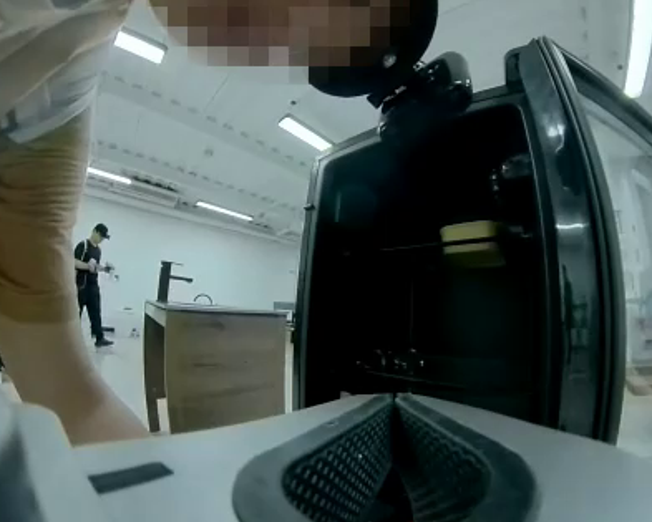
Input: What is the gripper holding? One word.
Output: Nothing
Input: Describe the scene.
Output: A black cabinet-like unit stands open in a bright white room with ceiling lights, with a yellowish object inside it. To its left is a wooden counter with a dark tap, and a person in dark clothes and a cap stands further back. Another person, with a pixelated face, is very close to the camera.
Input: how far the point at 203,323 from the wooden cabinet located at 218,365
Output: 16.3 cm
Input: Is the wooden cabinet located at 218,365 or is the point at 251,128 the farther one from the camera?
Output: the point at 251,128
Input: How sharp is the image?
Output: Slightly soft and grainy
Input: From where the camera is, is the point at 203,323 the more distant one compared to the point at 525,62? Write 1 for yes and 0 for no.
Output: 1
